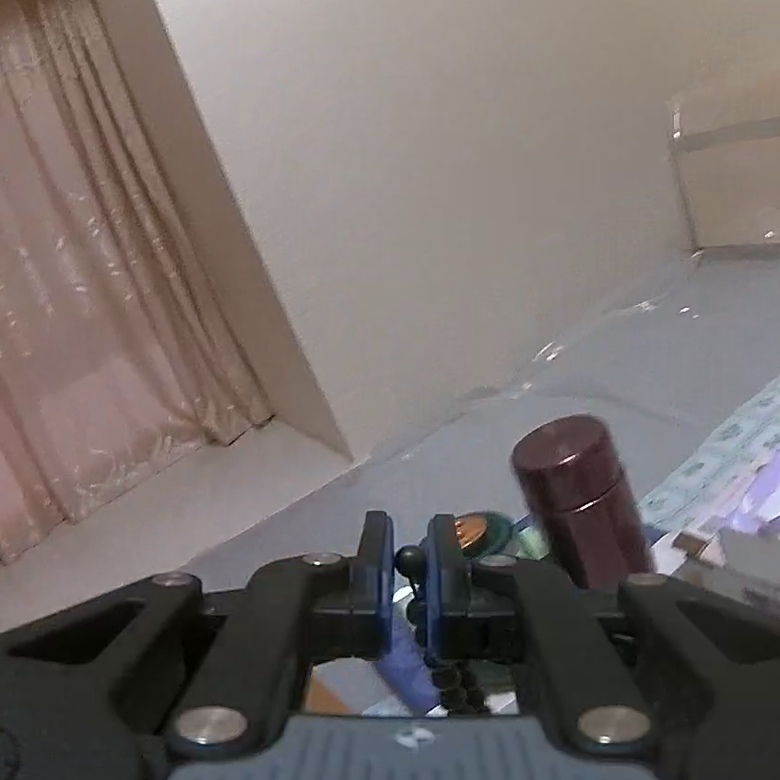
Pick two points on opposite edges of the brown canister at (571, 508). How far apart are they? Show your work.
Real size: about 10.1 cm
Opposite edges: (539, 521), (629, 485)
Apparent size = sqrt((629 - 539)^2 + (521 - 485)^2) = 97 px
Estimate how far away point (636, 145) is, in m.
1.79
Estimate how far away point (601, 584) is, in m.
0.69
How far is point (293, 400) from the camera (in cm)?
173.6
